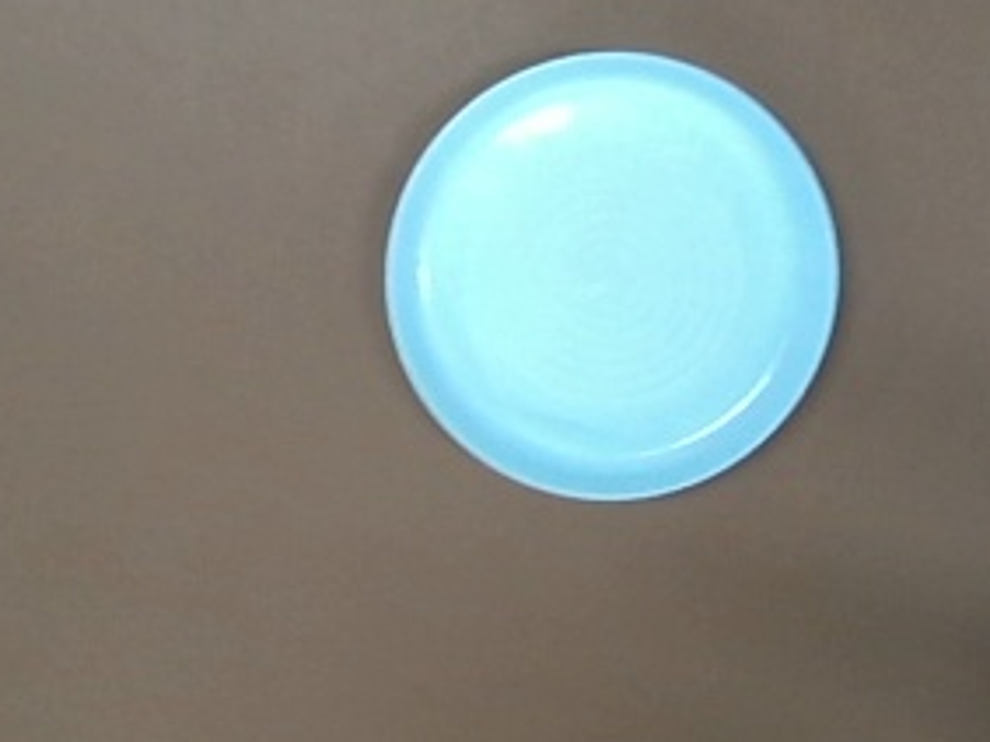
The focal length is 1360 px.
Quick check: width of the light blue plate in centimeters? 18.7cm
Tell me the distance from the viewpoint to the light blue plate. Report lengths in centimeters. 57.4cm
